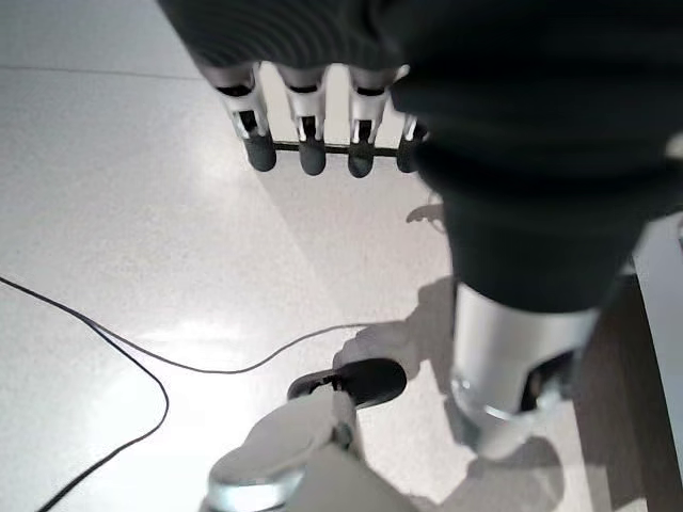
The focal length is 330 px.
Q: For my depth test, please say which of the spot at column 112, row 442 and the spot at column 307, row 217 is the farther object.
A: the spot at column 307, row 217
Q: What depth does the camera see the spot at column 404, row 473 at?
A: 49.4 cm
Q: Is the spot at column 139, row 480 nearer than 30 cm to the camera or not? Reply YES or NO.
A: NO
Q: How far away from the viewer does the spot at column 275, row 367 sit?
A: 53.1 cm
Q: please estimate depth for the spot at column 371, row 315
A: 57.3 cm
